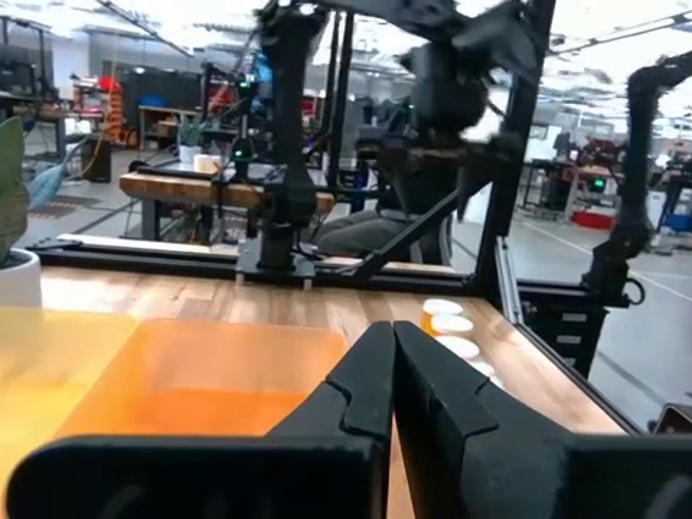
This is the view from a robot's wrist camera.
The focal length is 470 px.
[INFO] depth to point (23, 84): 178.2 inches.
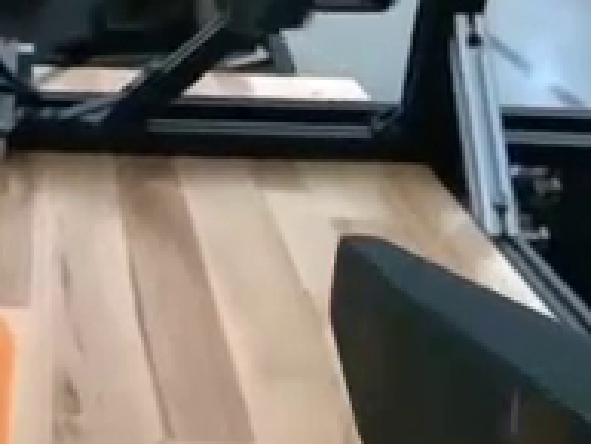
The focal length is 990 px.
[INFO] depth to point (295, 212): 26.3 inches.
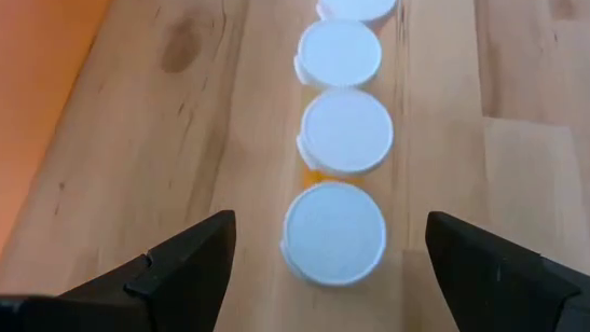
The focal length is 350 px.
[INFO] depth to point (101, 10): 7.5 inches.
